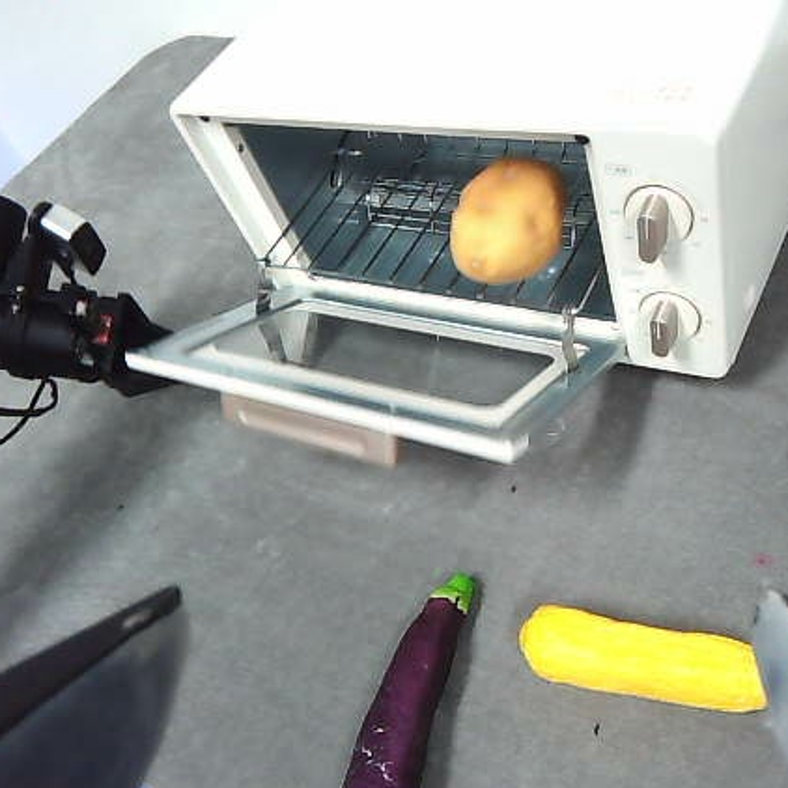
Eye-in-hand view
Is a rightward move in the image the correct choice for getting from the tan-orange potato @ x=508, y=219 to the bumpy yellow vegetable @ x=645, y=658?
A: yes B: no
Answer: A: yes
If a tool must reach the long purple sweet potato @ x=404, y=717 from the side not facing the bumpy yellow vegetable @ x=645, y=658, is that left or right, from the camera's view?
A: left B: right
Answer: A: left
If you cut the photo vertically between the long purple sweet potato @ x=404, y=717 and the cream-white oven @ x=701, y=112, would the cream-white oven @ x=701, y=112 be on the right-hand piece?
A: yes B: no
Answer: A: yes
